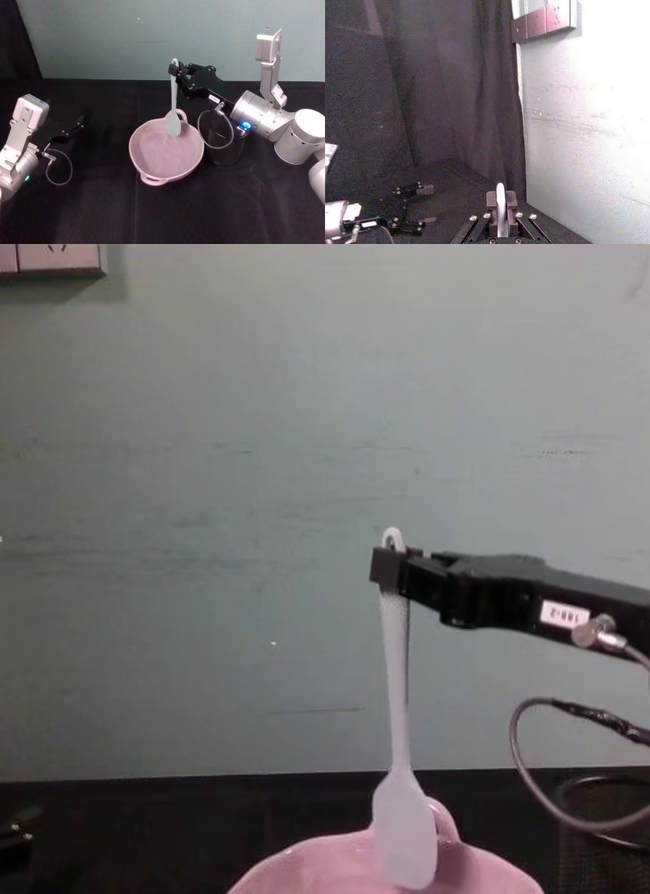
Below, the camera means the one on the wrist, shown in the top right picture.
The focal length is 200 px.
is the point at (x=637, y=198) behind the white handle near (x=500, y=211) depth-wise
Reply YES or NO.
YES.
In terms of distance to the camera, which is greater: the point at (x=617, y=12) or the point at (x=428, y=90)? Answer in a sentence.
The point at (x=428, y=90) is further away.
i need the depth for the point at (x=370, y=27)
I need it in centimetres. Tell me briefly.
Around 64.6 cm.
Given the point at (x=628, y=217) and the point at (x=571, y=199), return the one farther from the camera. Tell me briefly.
The point at (x=571, y=199), by depth.
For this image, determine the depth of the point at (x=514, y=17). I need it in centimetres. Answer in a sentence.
Its depth is about 76.8 cm.
